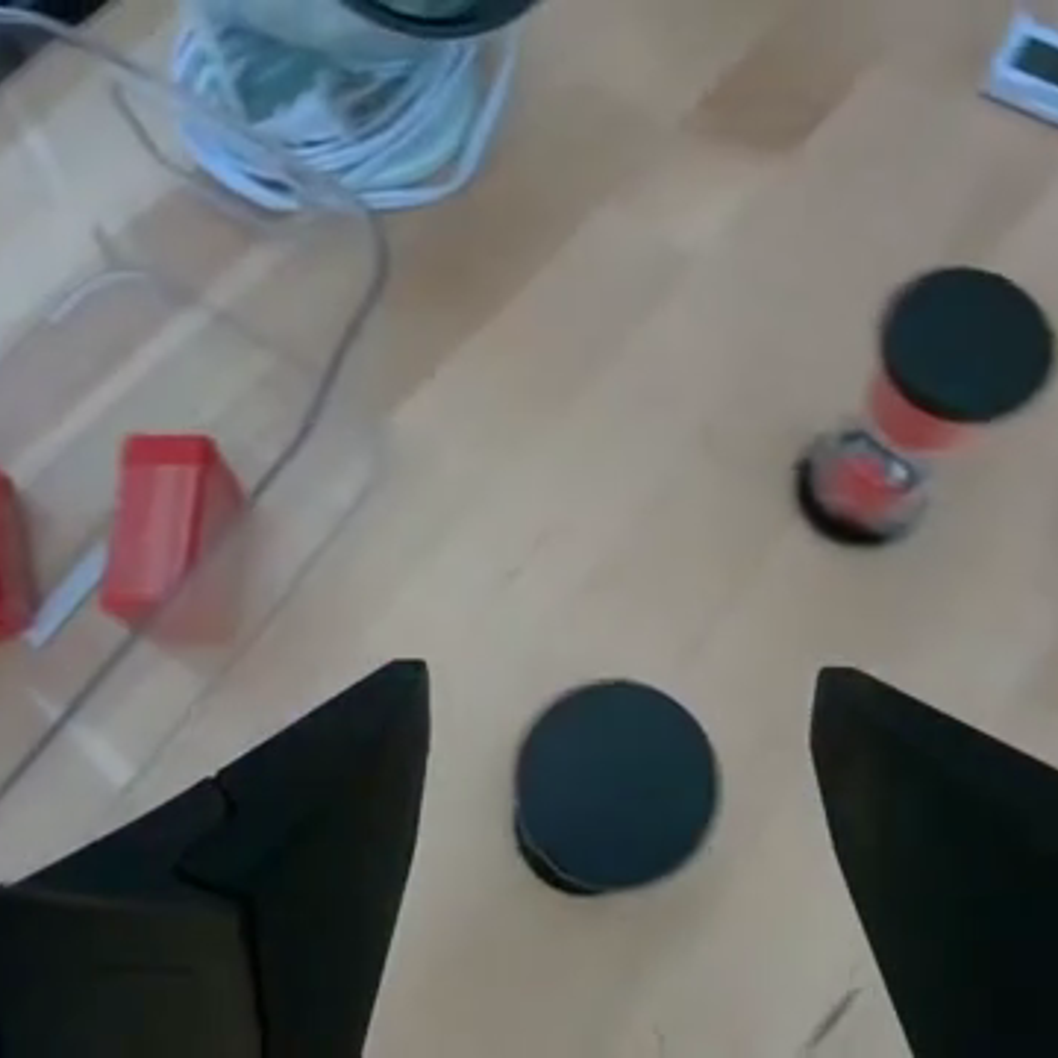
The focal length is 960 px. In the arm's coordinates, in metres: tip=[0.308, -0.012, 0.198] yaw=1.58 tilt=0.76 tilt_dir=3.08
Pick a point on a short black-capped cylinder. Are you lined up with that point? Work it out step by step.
Short black-capped cylinder: at (615, 783)
Spot straight below the gripper: (543, 820)
Error right in the image ≈ 0.016 m
Error up in the image ≈ 0.008 m
Image right, in the arm's axes = (cos(yaw), sin(yaw)) = (cos(1.58), sin(1.58)) = (-0.009, 1.000)
Image up, in the arm's axes = (-sin(yaw), cos(yaw)) = (-1.000, -0.009)
Move = error right × image right + error up × image up = 0.016 × (-0.009, 1.000) + 0.008 × (-1.000, -0.009) = (-0.008, 0.016) m
New position = tip + move = (0.308, -0.012) + (-0.008, 0.016) = (0.300, 0.004) m
Length of the move = √((-0.008)² + 0.016²) = 0.018 m
Lined up (within 0.02 m)? 0.018 < 0.02, so yes
